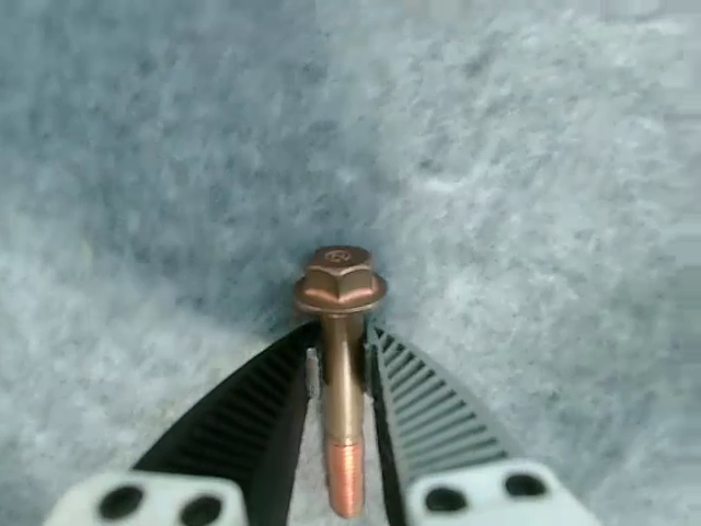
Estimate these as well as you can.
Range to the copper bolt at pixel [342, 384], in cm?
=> 12.3 centimetres
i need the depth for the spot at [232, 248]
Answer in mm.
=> 128 millimetres
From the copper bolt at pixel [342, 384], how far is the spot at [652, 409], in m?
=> 0.101 metres
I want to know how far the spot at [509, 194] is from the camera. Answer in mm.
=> 132 millimetres
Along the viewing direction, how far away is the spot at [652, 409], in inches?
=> 6.0 inches
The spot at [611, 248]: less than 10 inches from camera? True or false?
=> true
